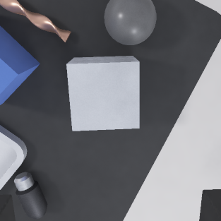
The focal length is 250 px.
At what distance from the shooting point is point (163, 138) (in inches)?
9.73

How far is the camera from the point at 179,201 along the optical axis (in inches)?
10.62

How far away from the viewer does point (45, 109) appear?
236mm

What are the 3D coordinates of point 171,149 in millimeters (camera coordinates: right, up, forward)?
(61, -39, 251)

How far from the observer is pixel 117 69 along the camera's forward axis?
0.592 feet

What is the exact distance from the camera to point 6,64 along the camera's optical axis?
0.541ft

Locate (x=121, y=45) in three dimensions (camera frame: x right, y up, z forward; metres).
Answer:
(0.009, 0.056, 0.221)

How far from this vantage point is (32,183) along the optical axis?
0.800ft

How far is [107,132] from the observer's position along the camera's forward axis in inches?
9.61

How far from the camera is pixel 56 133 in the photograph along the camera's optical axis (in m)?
0.24

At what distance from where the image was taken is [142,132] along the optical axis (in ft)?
0.80

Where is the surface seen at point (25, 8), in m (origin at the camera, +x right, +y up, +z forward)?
(-0.069, 0.083, 0.211)
